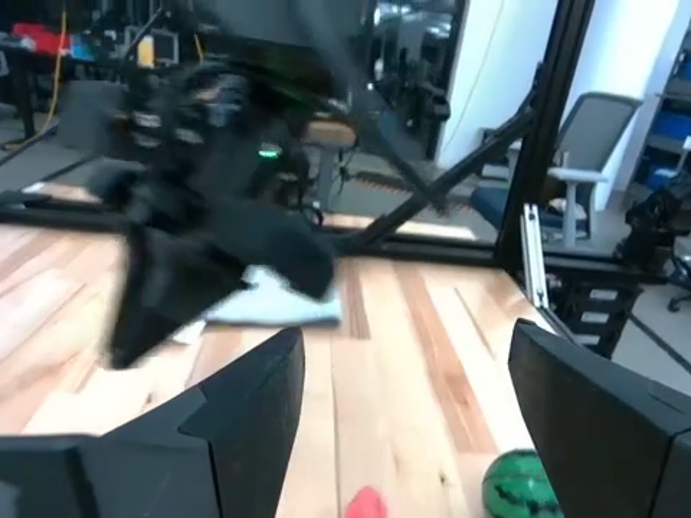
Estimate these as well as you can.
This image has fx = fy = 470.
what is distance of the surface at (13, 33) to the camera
The surface at (13, 33) is at a depth of 372 cm.

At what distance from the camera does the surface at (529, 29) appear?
The camera's distance to the surface at (529, 29) comes out to 468 cm.

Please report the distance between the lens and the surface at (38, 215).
Relative to the camera, the surface at (38, 215) sits at a depth of 65 cm.

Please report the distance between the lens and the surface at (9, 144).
The camera sees the surface at (9, 144) at a depth of 391 cm.

